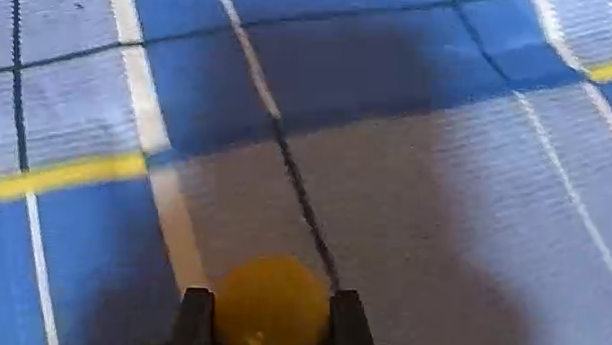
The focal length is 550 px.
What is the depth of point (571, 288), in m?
0.153
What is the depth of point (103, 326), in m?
0.134
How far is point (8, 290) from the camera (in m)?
0.135
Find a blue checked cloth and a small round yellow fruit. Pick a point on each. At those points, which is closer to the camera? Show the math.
Blue checked cloth: at (40, 87), depth ≈ 17.2 cm
Small round yellow fruit: at (270, 305), depth ≈ 10.8 cm
Compare the depths: 10.8 < 17.2
Closer to the camera: small round yellow fruit
